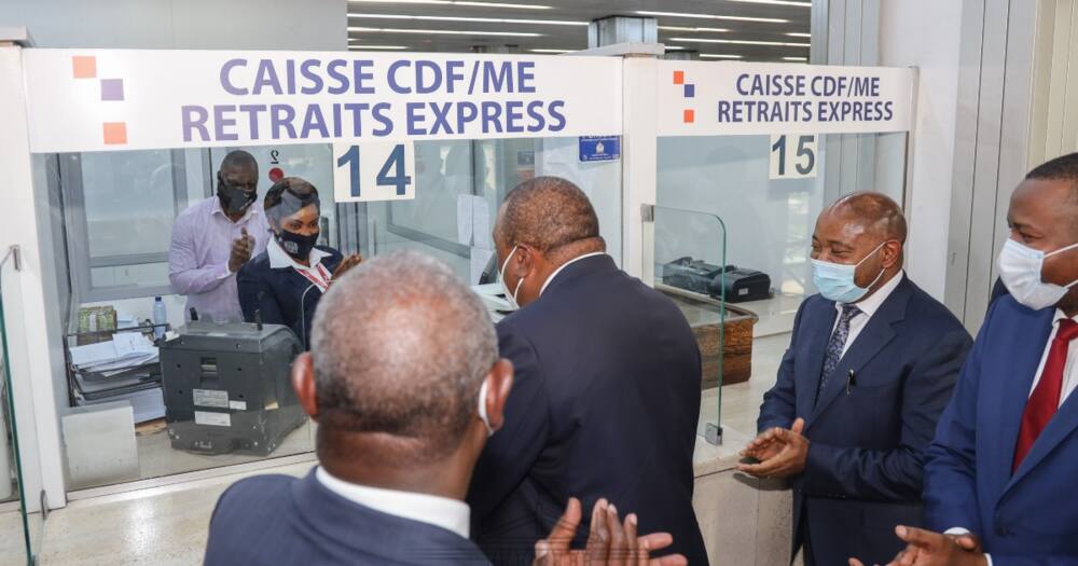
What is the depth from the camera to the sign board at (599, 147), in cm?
260.5
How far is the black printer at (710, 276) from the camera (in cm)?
270.3
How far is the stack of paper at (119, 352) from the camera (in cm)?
237.5
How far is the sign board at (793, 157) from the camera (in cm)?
315.2
